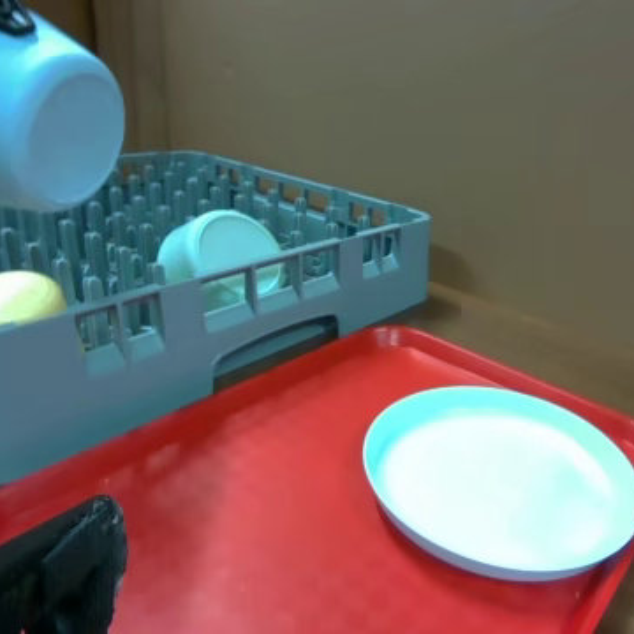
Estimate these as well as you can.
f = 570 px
> How far left/right, up/down and in/out from the fingertips is the red tray @ [270, 553]?
A: 2.9 in to the left, 7.2 in down and 6.4 in forward
B: 2.9 in to the right, 7.2 in down and 6.4 in forward
C: 2.9 in to the left, 7.2 in up and 6.4 in forward
D: 2.9 in to the right, 7.2 in up and 6.4 in forward
A
> How far in the gripper's pointing direction does the plate @ [504, 483] lie beyond the fingertips?
A: 4.3 in
B: 9.3 in
B
> Exercise: find the lateral displacement from the fingertips to the plate @ [504, 483].
A: 2.7 in to the right
B: 2.7 in to the left
A
